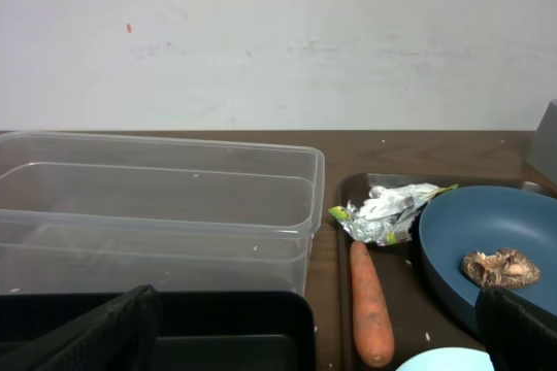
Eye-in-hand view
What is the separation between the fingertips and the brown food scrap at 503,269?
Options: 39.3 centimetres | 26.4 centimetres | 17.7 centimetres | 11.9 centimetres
26.4 centimetres

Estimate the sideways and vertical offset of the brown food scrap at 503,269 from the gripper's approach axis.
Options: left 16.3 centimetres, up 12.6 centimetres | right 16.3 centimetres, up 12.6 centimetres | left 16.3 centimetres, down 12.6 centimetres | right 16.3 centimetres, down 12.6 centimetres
right 16.3 centimetres, down 12.6 centimetres

